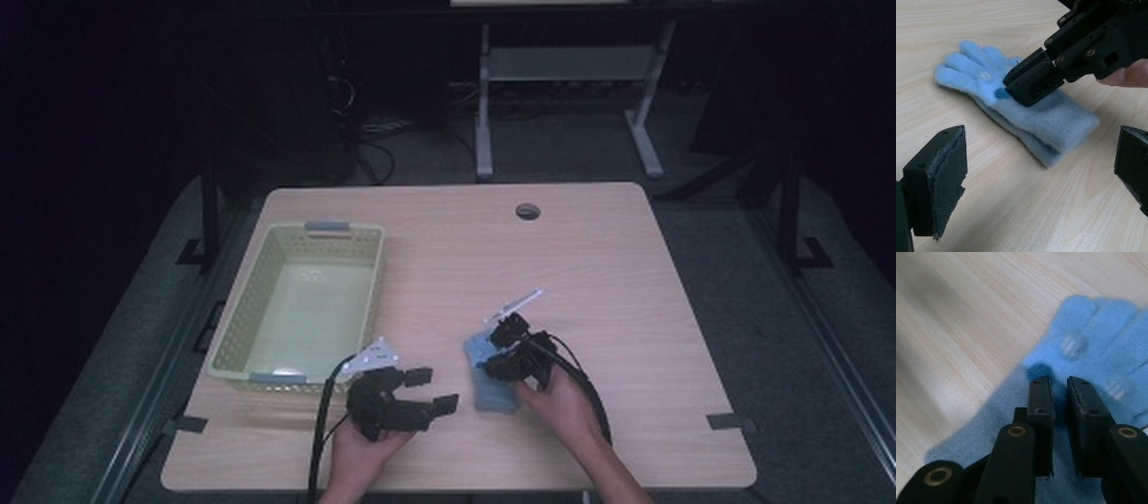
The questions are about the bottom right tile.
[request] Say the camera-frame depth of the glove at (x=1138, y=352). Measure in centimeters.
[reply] 8.7 centimeters
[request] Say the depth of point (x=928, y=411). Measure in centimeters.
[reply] 13.8 centimeters
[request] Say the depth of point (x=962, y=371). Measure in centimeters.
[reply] 13.9 centimeters
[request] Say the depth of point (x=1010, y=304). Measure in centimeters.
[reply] 14.4 centimeters
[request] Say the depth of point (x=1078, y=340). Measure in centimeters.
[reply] 9.2 centimeters
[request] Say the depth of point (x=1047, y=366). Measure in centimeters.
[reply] 9.5 centimeters
